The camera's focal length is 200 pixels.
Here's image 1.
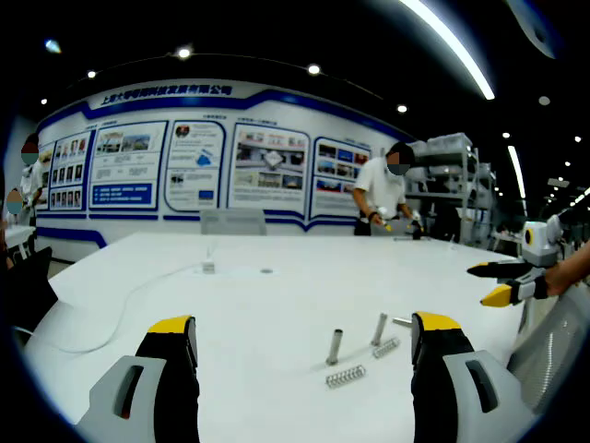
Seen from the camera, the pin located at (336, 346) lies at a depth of 213 millimeters.
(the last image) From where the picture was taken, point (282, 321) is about 321 millimeters away.
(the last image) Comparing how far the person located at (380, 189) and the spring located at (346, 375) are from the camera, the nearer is the spring.
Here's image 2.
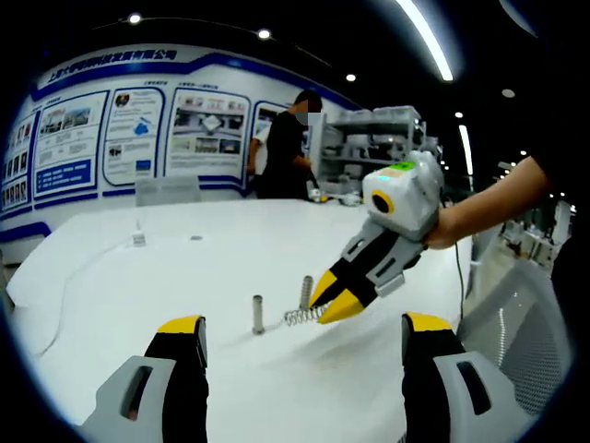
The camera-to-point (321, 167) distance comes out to 3022 millimeters.
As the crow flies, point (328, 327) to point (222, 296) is 173 millimeters.
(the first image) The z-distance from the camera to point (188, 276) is 451 millimeters.
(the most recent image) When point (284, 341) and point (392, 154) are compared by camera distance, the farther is point (392, 154).
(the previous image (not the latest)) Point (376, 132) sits 2752 millimeters from the camera.
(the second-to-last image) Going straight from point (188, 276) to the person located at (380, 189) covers 1507 millimeters.
